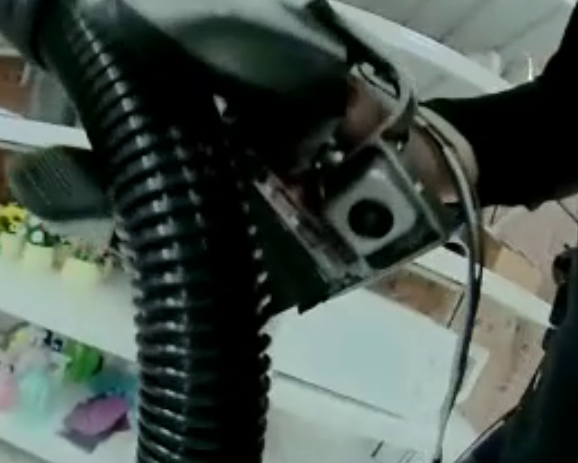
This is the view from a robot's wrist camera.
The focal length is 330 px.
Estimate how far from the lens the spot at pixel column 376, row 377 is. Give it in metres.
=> The spot at pixel column 376, row 377 sits about 0.819 m away.
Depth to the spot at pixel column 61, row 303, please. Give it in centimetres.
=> It's 73.8 cm away.
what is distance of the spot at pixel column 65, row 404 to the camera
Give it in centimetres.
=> 84.0 cm, roughly.
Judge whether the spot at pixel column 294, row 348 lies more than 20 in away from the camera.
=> Yes
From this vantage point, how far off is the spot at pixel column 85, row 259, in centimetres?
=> Maybe 90.7 cm.
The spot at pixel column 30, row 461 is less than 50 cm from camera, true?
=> No
